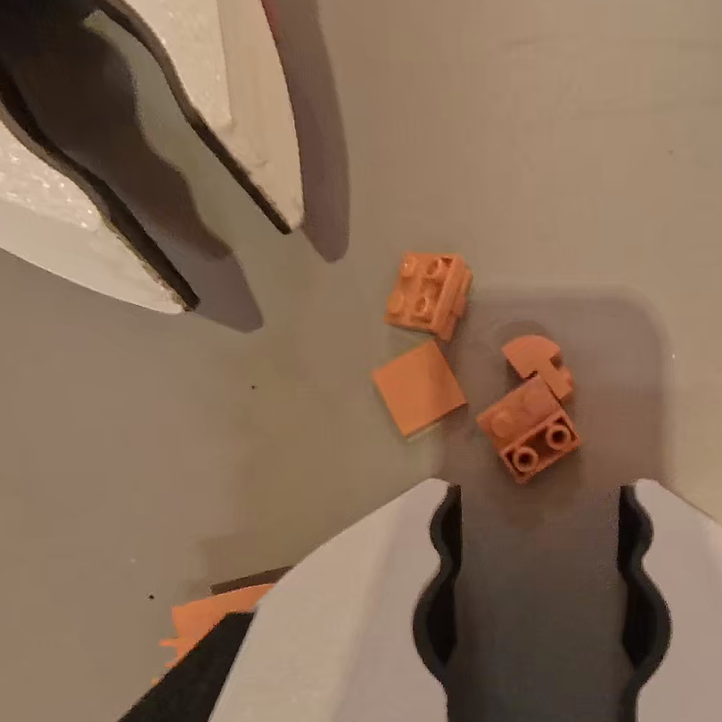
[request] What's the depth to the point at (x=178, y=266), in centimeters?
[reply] 19.0
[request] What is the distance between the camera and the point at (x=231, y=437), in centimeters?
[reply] 17.5
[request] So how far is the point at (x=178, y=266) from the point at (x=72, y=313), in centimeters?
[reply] 2.8
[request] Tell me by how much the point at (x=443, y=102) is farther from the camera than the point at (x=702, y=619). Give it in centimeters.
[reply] 9.8
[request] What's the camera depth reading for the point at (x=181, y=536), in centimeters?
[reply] 17.3
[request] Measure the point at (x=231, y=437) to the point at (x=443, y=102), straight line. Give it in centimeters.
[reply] 8.8
